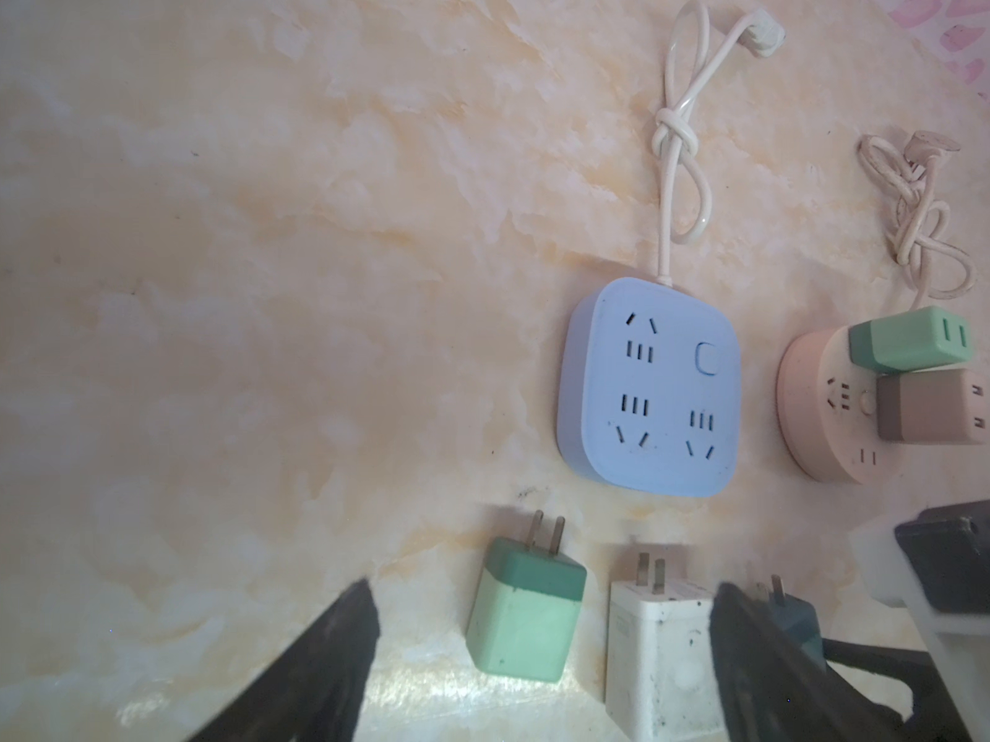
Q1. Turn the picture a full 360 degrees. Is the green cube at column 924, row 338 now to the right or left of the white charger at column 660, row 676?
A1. right

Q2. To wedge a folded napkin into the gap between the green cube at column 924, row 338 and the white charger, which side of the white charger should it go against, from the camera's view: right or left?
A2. right

